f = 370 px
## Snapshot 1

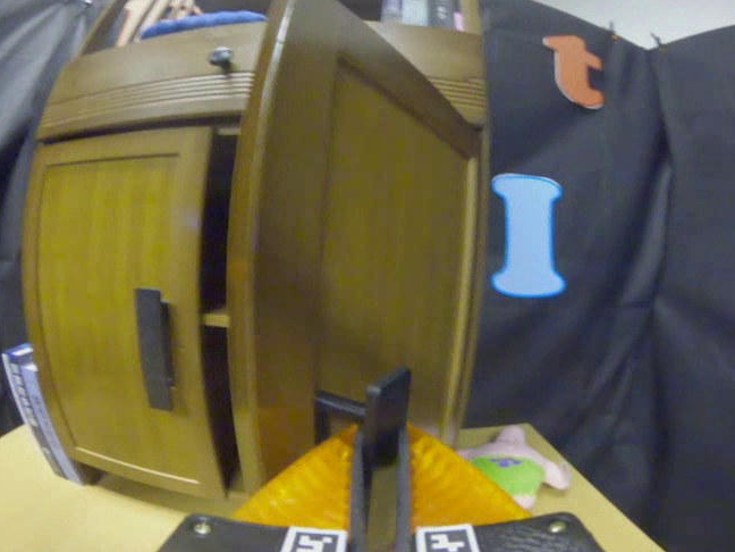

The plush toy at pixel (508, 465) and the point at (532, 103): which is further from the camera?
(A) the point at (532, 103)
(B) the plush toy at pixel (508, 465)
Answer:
A
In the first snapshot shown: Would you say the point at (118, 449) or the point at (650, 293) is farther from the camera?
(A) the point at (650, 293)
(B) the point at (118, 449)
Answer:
A
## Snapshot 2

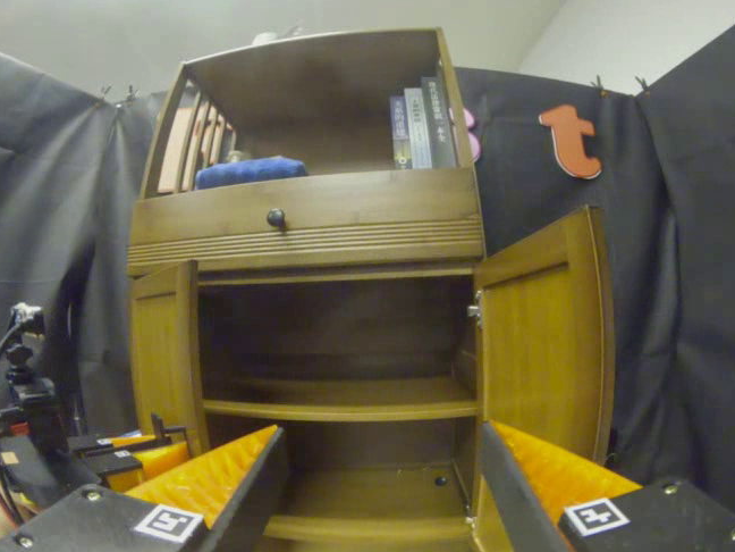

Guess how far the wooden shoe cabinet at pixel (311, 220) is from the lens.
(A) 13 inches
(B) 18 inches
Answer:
B
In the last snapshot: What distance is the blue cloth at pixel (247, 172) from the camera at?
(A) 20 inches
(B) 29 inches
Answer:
A
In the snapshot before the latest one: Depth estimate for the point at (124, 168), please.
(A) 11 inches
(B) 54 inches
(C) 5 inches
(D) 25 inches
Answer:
A
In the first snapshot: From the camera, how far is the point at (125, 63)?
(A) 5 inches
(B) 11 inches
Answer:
B
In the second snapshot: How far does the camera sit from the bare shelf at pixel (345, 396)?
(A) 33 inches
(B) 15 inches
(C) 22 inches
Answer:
C
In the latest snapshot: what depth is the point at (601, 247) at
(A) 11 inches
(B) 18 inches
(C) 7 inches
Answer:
C
